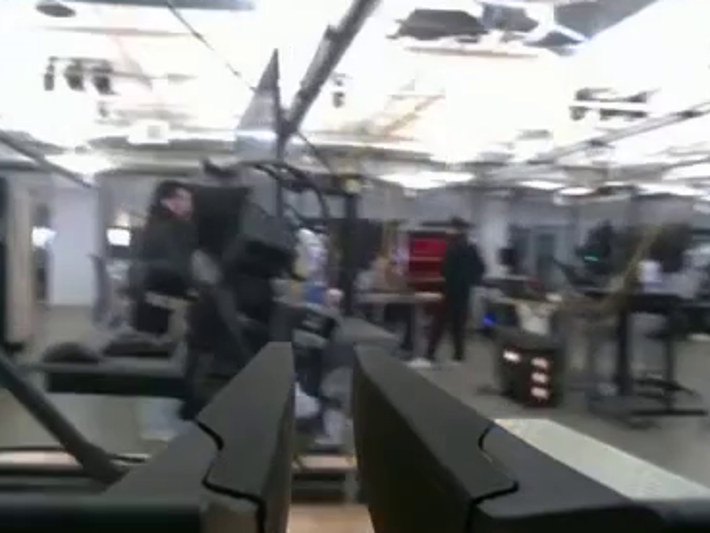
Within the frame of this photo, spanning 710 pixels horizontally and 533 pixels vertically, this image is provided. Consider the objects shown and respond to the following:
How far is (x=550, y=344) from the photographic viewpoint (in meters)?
4.547

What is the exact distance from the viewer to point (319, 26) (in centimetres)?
368.5

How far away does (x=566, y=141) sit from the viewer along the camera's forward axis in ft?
16.386

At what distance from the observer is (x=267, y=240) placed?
21.94 inches

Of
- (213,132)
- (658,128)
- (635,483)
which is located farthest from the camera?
(658,128)

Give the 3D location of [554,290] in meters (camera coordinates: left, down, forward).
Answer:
(-1.527, 0.186, 5.136)

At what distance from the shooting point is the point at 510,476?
66 mm

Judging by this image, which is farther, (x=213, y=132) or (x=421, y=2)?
(x=213, y=132)

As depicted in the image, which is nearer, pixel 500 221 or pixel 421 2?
pixel 421 2

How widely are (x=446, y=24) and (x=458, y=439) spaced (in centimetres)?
409.1

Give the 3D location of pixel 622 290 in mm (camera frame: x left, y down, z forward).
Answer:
(-1837, 166, 4655)

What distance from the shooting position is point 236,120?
4.433m

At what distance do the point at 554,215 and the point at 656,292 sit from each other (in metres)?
0.955

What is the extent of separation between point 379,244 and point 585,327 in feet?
5.223

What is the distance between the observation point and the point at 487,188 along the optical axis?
16.650 ft

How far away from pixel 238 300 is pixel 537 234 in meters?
4.860

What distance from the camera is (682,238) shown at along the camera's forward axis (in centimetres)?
464.9

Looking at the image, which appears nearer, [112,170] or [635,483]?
[635,483]

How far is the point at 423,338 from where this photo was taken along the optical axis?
4.916 meters

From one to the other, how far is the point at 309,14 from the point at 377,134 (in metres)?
1.319

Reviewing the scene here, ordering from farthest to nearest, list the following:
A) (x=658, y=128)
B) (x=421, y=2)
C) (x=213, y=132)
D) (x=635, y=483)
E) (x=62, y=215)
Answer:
1. (x=658, y=128)
2. (x=213, y=132)
3. (x=62, y=215)
4. (x=421, y=2)
5. (x=635, y=483)

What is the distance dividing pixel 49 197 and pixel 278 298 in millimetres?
4013

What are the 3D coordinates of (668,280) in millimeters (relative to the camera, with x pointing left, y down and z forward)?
(-2140, 98, 4654)
